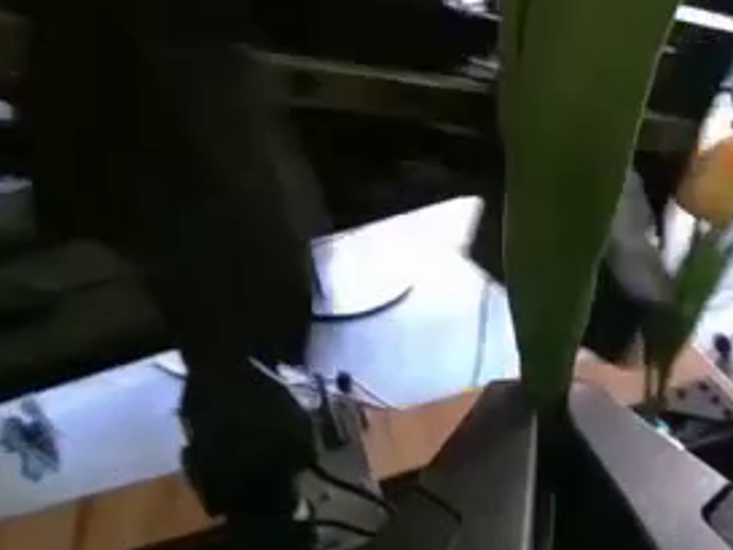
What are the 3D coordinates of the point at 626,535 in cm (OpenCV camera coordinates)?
(2.2, 2.2, 7.0)

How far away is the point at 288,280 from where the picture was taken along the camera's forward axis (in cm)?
12.1

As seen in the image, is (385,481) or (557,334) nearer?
(557,334)

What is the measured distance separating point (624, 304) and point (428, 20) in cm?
7.8

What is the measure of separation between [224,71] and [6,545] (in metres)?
0.742

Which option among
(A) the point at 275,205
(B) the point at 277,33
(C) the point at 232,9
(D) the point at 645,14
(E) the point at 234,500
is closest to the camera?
(D) the point at 645,14

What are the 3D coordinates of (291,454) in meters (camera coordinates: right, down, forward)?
(-0.049, 0.124, 0.614)

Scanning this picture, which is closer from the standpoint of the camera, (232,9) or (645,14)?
(645,14)

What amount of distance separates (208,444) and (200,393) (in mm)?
34

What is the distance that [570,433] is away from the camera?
8.8cm

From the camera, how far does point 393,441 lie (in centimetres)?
78.2

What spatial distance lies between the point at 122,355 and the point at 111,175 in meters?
0.875

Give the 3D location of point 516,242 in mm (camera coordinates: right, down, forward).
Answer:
(20, -4, 111)

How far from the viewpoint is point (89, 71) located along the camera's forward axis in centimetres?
15.0

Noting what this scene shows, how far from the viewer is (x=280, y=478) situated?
2.010 feet

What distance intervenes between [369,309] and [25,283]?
1686mm

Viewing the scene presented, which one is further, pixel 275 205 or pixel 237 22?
pixel 237 22

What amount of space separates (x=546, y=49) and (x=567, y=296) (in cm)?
3.1

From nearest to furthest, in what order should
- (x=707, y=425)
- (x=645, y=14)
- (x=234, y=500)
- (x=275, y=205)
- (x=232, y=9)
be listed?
(x=645, y=14), (x=275, y=205), (x=232, y=9), (x=234, y=500), (x=707, y=425)

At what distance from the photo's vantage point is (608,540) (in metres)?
0.076

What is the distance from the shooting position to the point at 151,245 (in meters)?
0.153

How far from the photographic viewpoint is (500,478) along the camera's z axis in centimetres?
7.6

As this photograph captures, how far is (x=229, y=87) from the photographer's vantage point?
0.460 ft
